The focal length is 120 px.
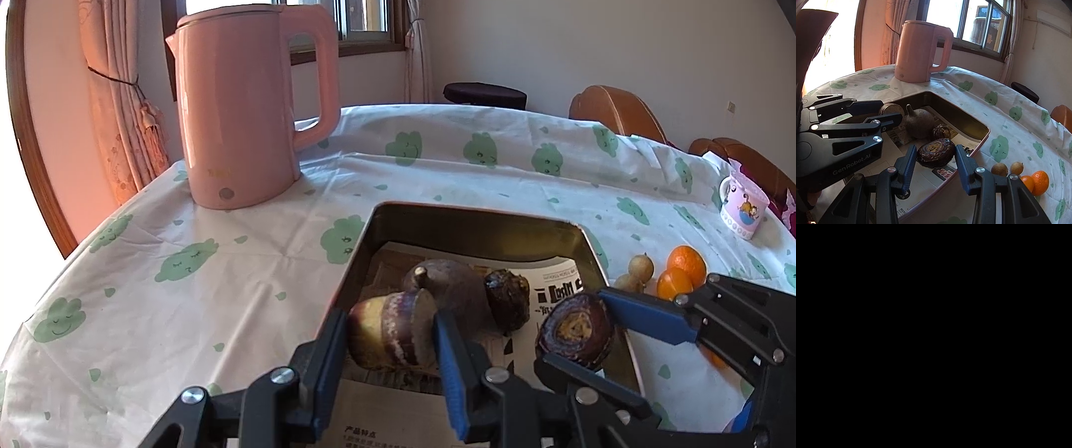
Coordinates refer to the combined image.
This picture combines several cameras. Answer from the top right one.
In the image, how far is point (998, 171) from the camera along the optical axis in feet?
0.427

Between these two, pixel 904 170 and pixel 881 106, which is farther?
pixel 881 106

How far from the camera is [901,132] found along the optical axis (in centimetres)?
19.0

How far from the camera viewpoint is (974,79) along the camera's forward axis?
366 mm

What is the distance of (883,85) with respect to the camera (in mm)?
333

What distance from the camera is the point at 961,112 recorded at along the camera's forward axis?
0.196 m

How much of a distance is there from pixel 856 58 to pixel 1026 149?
1.181 m

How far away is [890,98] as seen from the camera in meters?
0.273

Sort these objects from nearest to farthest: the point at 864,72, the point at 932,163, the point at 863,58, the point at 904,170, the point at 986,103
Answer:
the point at 904,170, the point at 932,163, the point at 986,103, the point at 864,72, the point at 863,58

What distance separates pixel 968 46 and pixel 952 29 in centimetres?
33.5

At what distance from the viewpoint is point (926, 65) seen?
360 millimetres

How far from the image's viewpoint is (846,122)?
13.5cm

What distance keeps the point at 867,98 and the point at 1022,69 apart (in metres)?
2.521

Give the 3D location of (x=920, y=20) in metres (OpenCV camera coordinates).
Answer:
(-0.126, -0.864, 0.821)

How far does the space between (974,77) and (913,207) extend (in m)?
0.392

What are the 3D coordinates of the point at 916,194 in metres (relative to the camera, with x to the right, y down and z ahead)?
(-0.022, 0.098, 0.109)

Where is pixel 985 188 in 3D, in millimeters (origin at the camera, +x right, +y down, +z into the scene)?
(31, 45, 52)

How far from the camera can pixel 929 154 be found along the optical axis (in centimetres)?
10.5

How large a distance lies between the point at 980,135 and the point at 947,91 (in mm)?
199

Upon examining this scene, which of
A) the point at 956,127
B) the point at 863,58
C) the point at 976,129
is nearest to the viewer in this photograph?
the point at 976,129

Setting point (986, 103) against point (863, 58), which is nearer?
point (986, 103)

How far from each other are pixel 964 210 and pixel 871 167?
133 millimetres

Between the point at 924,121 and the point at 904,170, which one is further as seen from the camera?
the point at 924,121
